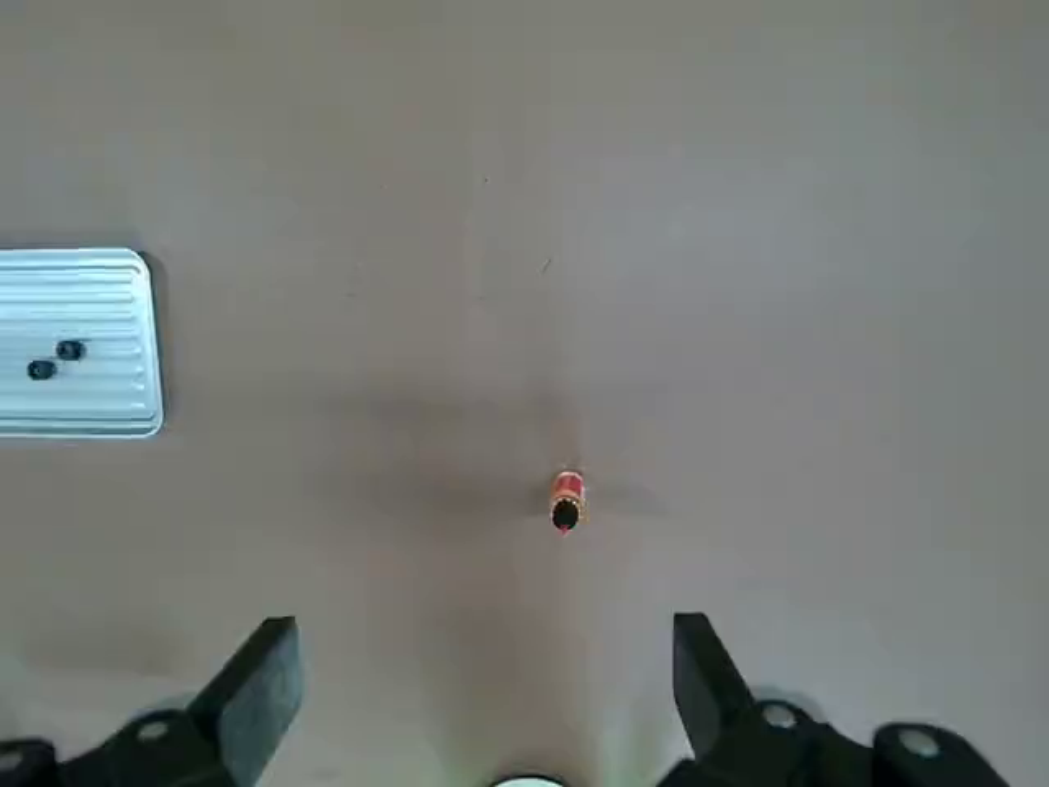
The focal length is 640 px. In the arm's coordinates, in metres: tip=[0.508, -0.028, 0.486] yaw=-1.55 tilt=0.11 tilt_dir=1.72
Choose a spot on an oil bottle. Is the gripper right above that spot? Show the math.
Oil bottle: at (566, 499)
Spot straight below the gripper: (573, 387)
Gap right in the image: about -0.003 m
Gap up in the image: about -0.091 m
Image right, in the arm's axes = (cos(yaw), sin(yaw)) = (cos(-1.55), sin(-1.55)) = (0.021, -1.000)
Image up, in the arm's axes = (-sin(yaw), cos(yaw)) = (1.000, 0.021)
Move = gap right * image right + gap up * image up = -0.003 * (0.021, -1.000) + (-0.091) * (1.000, 0.021) = (-0.091, 0.001) m
Goal = tip + move = (0.508, -0.028) + (-0.091, 0.001) = (0.417, -0.027) m
Length of the move = sqrt((-0.091)^2 + 0.001^2) = 0.091 m
Lined up (within 0.02 m)? 0.091 >= 0.02, so no
